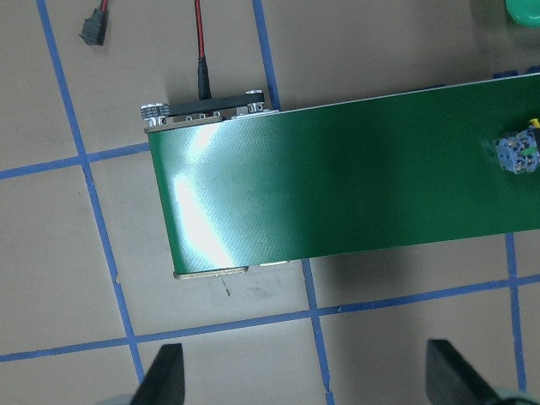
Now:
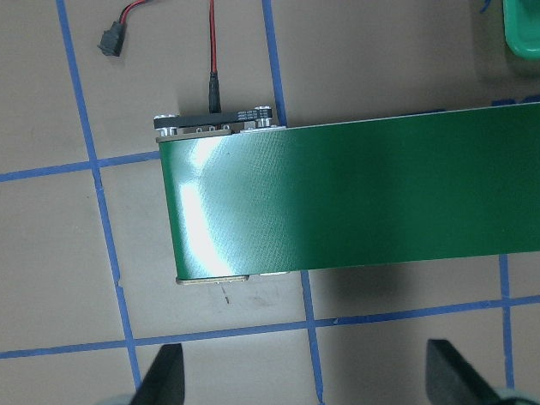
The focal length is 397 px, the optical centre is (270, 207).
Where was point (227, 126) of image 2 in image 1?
[218, 113]
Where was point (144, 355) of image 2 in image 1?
[146, 352]
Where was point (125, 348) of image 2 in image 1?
[127, 346]
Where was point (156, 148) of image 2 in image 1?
[146, 140]
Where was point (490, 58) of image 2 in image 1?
[490, 29]
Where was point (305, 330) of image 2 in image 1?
[309, 320]
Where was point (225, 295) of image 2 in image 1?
[226, 287]
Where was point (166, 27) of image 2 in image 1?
[150, 11]
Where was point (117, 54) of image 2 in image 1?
[100, 43]
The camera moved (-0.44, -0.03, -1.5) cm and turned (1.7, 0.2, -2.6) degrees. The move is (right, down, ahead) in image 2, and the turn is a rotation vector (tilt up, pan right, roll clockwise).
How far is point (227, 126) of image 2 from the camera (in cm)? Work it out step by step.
Match in image 1: (218, 113)
Lens distortion: small
With the camera's turn undone = (218, 113) rotated by (-1.7, -0.2, 2.6) degrees = (221, 123)
Parallax in x = 221 - 227 = -6 px, too small to triangulate
Estimated depth ~ 41.4 cm
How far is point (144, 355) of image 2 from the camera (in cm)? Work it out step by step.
Match in image 1: (146, 352)
Lens distortion: small
With the camera's turn undone = (146, 352) rotated by (-1.7, -0.2, 2.6) degrees = (136, 360)
Parallax in x = 136 - 144 = -8 px, too small to triangulate
Estimated depth ~ 53.1 cm
